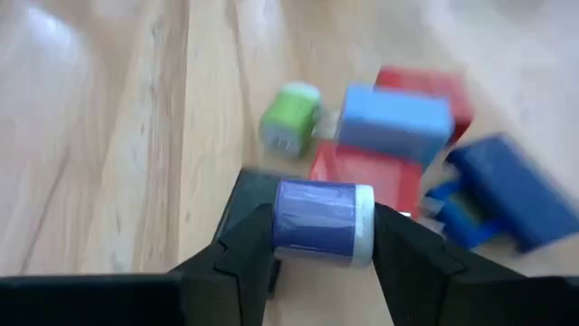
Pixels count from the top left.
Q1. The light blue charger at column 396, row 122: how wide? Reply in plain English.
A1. Just about 3.5 centimeters.

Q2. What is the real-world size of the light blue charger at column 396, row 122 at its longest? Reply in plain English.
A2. That's around 5.6 centimeters.

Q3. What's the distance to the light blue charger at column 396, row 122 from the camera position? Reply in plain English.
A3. The depth is 15.1 centimeters.

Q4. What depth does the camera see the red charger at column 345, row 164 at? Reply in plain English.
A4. I'd estimate 15.5 centimeters.

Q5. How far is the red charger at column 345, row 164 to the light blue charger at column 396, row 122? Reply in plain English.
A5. 3.4 centimeters

